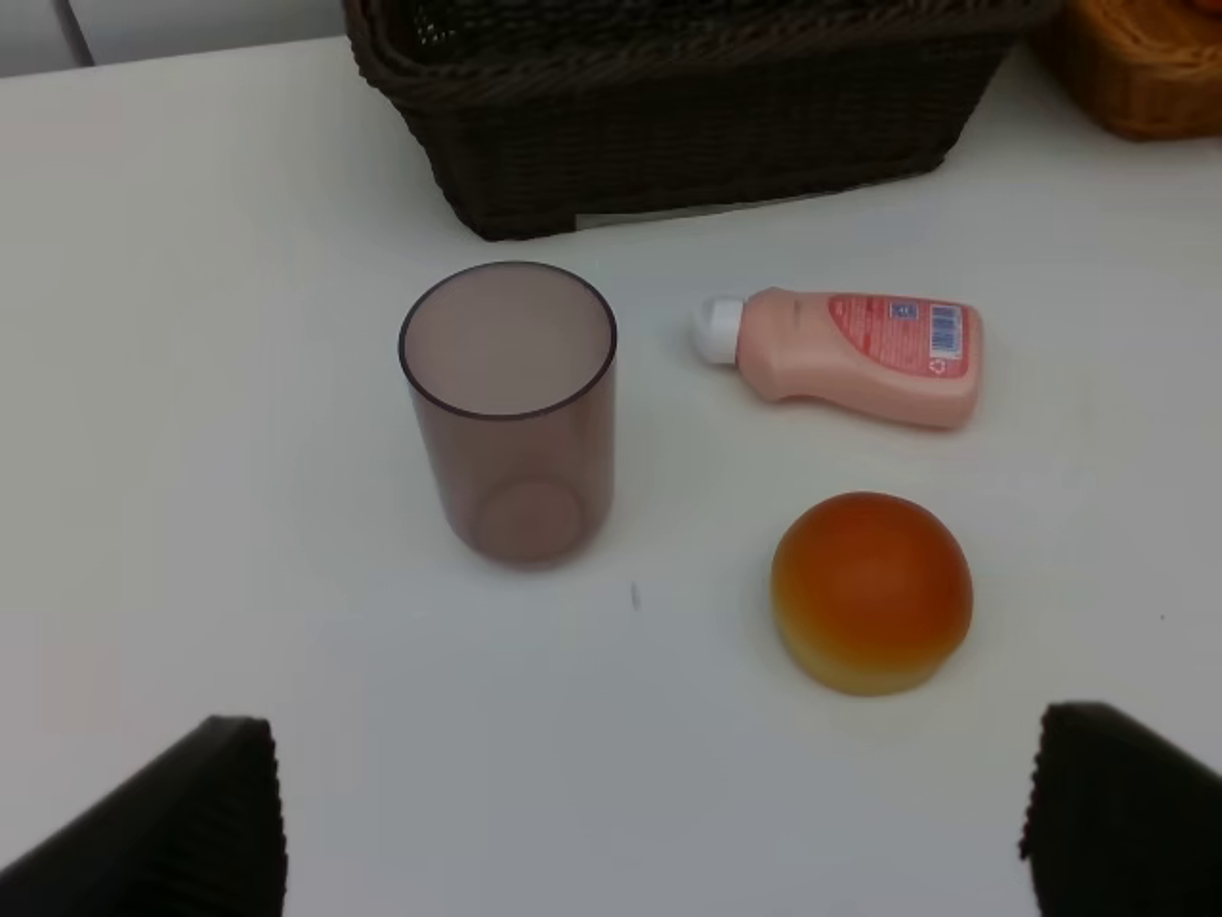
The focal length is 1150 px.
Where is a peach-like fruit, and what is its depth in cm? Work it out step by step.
Location: (873, 591)
Edge pixels: (860, 494), (882, 694)
Apparent size = √((882 − 860)² + (694 − 494)²) = 201 px
Real size ≈ 6.7 cm
Distance from the camera = focal length × real size ÷ apparent size = 1150 × 6.7 ÷ 201 = 38.3 cm
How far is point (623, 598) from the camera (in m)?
0.421
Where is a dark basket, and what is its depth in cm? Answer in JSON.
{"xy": [688, 115], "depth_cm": 48.2}
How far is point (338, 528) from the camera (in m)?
0.439
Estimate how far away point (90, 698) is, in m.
0.397
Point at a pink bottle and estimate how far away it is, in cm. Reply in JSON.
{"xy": [860, 356], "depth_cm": 45.0}
